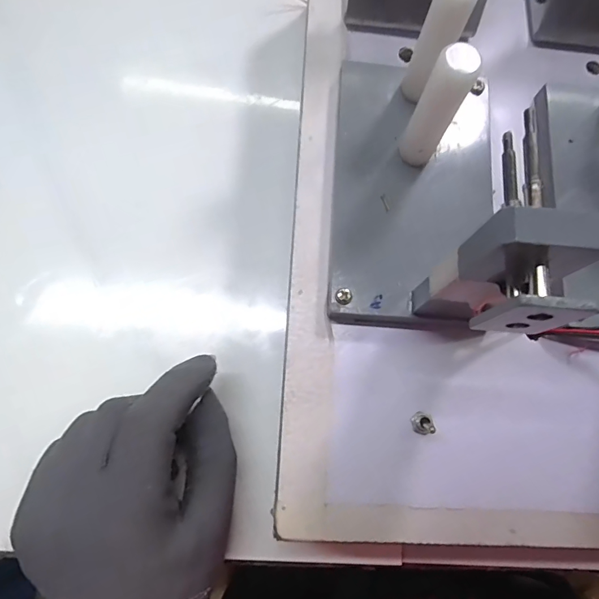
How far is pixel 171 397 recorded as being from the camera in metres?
0.186

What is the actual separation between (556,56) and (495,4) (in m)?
0.043

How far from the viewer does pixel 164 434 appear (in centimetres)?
17.9

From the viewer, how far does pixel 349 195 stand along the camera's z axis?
18.9cm

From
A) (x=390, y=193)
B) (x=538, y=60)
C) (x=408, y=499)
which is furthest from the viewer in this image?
(x=538, y=60)

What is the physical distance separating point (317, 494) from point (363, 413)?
0.035 metres

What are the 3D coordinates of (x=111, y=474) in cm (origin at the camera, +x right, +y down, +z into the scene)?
(-7.3, 6.9, 17.2)

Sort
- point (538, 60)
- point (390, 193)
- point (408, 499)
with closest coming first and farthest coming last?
point (408, 499) → point (390, 193) → point (538, 60)

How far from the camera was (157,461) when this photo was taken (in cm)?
17.5

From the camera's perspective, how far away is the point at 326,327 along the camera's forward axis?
0.179m

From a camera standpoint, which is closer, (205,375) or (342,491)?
(342,491)

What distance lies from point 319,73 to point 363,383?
14.8 centimetres

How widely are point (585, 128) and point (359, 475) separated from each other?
0.190 meters

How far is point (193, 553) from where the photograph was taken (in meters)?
0.183

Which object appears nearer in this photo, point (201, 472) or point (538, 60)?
point (201, 472)

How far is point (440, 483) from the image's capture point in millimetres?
165

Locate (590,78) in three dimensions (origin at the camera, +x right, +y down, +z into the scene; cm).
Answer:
(15.0, -11.3, 22.0)

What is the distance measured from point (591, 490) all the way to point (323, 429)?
0.368ft

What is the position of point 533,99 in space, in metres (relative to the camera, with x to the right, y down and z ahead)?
(0.116, -0.099, 0.213)

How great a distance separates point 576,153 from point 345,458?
0.175m

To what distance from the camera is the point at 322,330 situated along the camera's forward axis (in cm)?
17.9

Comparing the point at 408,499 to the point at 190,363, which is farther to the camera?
the point at 190,363

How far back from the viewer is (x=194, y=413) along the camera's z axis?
203 mm
